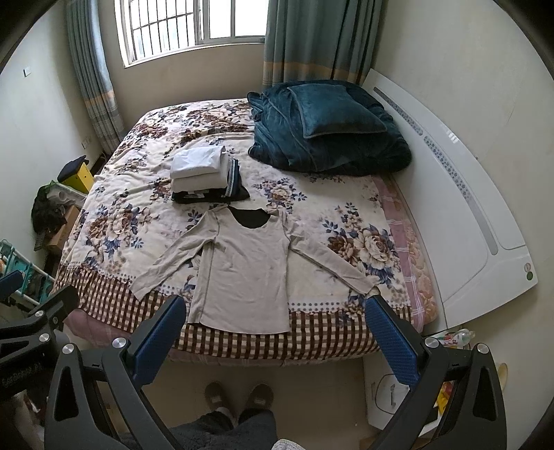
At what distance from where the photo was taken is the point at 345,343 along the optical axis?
0.587 m

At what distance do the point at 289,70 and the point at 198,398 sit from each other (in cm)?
225.1

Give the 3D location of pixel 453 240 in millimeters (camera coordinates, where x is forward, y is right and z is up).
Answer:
(668, 733, -40)

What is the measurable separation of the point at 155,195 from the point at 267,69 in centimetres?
132.8

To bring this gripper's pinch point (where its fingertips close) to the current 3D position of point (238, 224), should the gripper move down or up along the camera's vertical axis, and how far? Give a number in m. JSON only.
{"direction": "up", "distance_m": 0.064}

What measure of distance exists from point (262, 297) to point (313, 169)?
602 mm

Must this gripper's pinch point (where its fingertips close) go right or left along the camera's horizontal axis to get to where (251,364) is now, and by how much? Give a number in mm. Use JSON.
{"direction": "left", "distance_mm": 88}

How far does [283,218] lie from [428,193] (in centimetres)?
71.8

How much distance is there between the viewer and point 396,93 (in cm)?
101.1

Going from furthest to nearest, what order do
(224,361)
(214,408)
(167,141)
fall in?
1. (167,141)
2. (214,408)
3. (224,361)

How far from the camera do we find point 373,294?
0.680 m

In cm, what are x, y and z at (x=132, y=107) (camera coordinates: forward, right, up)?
(148.6, -147.0, 124.3)

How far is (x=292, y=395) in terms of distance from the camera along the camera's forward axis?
80.6 cm

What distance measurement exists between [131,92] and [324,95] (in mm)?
1829

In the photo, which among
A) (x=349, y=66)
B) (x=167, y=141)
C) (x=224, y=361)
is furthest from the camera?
(x=349, y=66)

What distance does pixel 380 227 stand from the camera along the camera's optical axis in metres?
0.848

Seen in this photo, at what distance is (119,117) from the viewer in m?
1.422

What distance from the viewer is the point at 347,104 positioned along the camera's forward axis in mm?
896

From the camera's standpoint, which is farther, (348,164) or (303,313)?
(348,164)

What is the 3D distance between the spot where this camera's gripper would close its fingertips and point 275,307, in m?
0.537

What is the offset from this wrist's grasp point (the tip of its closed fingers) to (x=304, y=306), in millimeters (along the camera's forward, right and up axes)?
(515, 83, -203)

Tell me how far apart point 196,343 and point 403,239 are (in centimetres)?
91.2

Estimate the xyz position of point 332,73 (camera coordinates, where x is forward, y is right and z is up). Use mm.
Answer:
(1372, 455, 1318)

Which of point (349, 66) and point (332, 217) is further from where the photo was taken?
point (349, 66)

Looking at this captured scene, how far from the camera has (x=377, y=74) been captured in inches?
46.52

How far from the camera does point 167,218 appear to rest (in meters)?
0.786

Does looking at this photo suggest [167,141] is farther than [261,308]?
Yes
